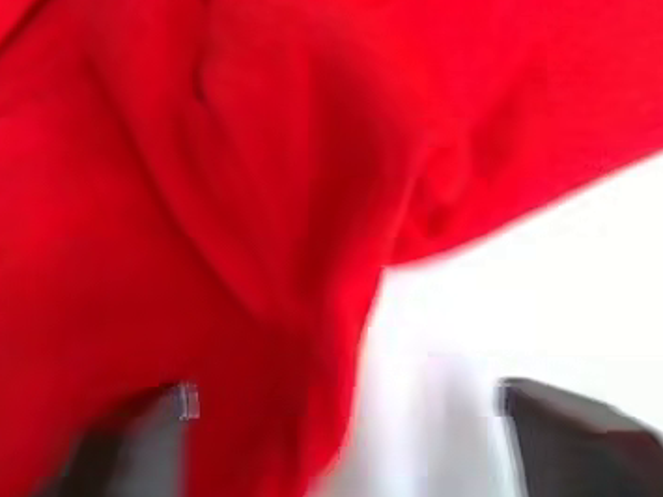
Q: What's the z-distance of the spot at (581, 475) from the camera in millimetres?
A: It's roughly 77 mm from the lens.
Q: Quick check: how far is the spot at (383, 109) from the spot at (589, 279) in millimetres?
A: Around 47 mm, point to point.
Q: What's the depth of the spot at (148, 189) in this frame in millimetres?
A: Depth: 114 mm.
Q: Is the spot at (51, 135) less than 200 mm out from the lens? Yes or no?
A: Yes
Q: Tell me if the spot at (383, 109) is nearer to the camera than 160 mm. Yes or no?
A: Yes
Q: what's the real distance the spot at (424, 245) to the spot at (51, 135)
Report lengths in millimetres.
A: Close to 62 mm.
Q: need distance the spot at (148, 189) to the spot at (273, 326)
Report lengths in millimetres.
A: I get 30 mm.
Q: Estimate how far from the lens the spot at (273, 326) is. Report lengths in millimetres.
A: Around 103 mm.
